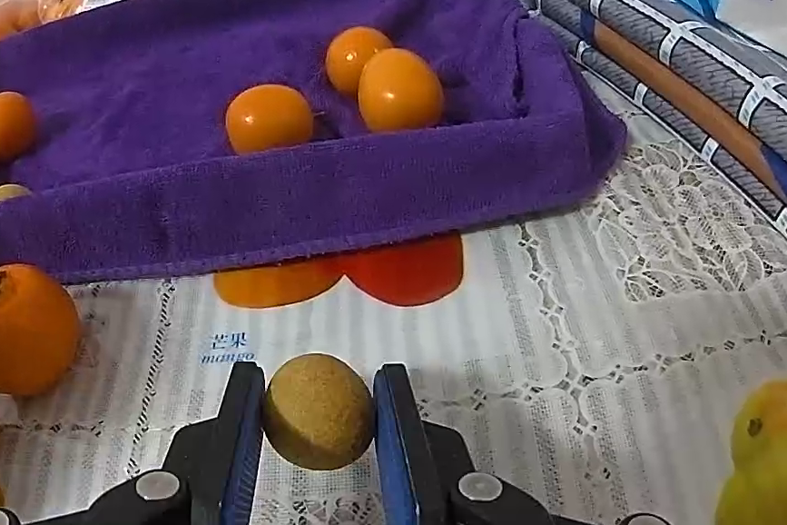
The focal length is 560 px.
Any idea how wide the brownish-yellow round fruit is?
0.022 m
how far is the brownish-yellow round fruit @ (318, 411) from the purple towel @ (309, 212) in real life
0.083 m
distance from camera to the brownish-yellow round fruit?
0.103 m
